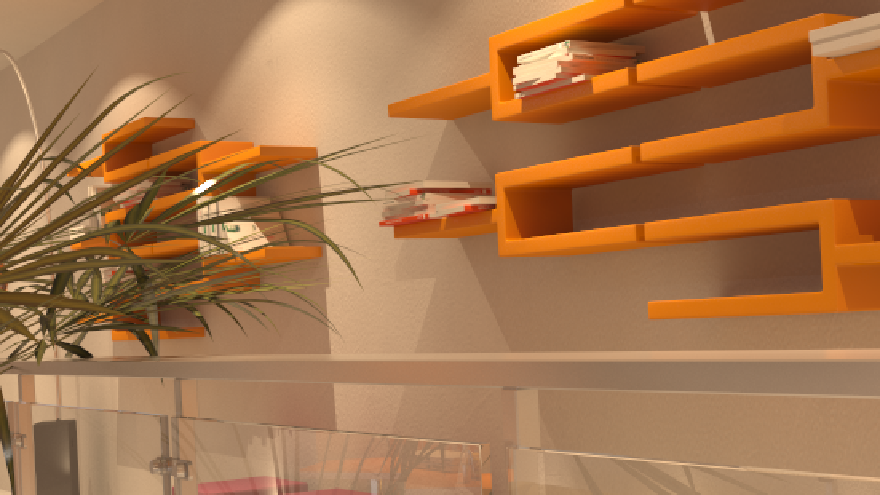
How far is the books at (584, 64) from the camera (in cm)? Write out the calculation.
Edge pixels: (514, 67), (639, 52)
Real size ≈ 31.2 cm
Apparent size = √((639 − 514)² + (67 − 52)²) = 126 px
Focal length ≈ 1420 px
Depth = focal length × real size / apparent size = 1420 × 31.2 / 126 = 351.6 cm
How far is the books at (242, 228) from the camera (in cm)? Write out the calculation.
Edge pixels: (208, 243), (268, 243)
Real size ≈ 22.5 cm
Apparent size = 268 − 208 = 60 px
Depth = focal length × real size / apparent size = 1420 × 22.5 / 60 = 532.5 cm
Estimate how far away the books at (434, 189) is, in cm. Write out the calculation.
Edge pixels: (388, 189), (492, 187)
Real size ≈ 29.8 cm
Apparent size = √((492 − 388)² + (189 − 187)²) = 104 px
Depth = focal length × real size / apparent size = 1420 × 29.8 / 104 = 406.9 cm
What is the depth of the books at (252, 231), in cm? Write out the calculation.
Edge pixels: (224, 241), (287, 231)
Real size ≈ 23.7 cm
Apparent size = √((287 − 224)² + (241 − 231)²) = 64 px
Depth = focal length × real size / apparent size = 1420 × 23.7 / 64 = 525.8 cm
